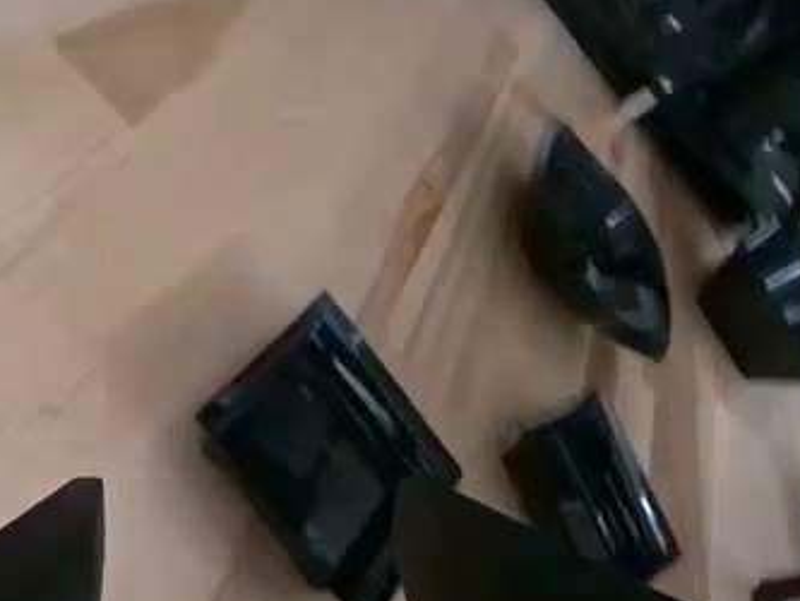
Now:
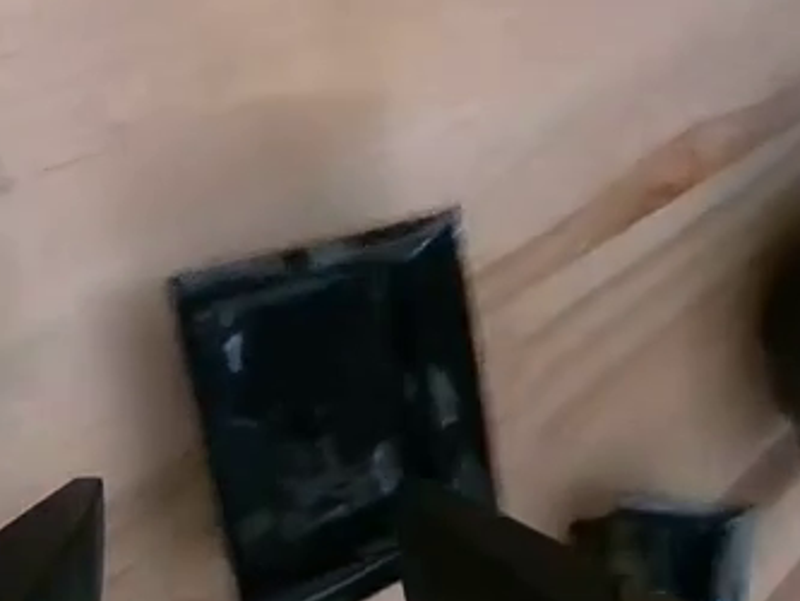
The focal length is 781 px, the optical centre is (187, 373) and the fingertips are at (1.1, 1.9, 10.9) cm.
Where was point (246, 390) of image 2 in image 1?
[271, 463]
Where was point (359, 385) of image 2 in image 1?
[332, 430]
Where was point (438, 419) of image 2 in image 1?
[388, 429]
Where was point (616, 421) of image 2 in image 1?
[489, 373]
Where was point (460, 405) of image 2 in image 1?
[392, 414]
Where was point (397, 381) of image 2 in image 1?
[350, 416]
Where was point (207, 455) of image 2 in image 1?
[266, 517]
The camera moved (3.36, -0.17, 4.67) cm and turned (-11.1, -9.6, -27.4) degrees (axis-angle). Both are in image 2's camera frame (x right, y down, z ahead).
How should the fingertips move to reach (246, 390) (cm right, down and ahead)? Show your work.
Same point in image 1: (271, 463)
Lens distortion: small
With the camera's turn undone = (271, 463) rotated by (11.1, 9.6, 27.4) degrees = (384, 377)
Parallax in x = 384 - 246 = 138 px
Pixels from centre = 384 - 187 = 197 px
Depth = (focal length × move right - pixels from centre × move ahead) / parallax = (781 × 3.36 - 197 × 4.67) / 138 = (2624.16 - 919.99) / 138 = 1704.17 / 138 = 12.3 cm
Right of the camera = (x - centre x) × depth / focal length = (246 - 187) × 12.3 / 781 = 0.9 cm
Down from the camera = (y - centre y) × depth / focal length = (390 - 373) × 12.3 / 781 = 0.3 cm
From the fingertips = (right, down, depth) - fingertips = (0.9, 0.3, 12.3) - (1.1, 1.9, 10.9) = (-0.2, -1.6, 1.4) cm
If I closed now, would that point be between the fingertips? no
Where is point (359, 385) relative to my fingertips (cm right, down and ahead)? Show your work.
Same point in image 1: (332, 430)
Lens distortion: small
With the camera's turn undone = (332, 430) rotated by (11.1, 9.6, 27.4) degrees = (459, 378)
Parallax in x = 459 - 359 = 100 px
Pixels from centre = 459 - 187 = 272 px
Depth = (focal length × move right - pixels from centre × move ahead) / parallax = (781 × 3.36 - 272 × 4.67) / 100 = (2624.16 - 1270.24) / 100 = 1353.92 / 100 = 13.5 cm
Right of the camera = (x - centre x) × depth / focal length = (359 - 187) × 13.5 / 781 = 3.0 cm
Down from the camera = (y - centre y) × depth / focal length = (385 - 373) × 13.5 / 781 = 0.2 cm
From the fingertips = (right, down, depth) - fingertips = (3.0, 0.2, 13.5) - (1.1, 1.9, 10.9) = (1.9, -1.7, 2.6) cm
If I closed now, would that point be between the fingertips? no
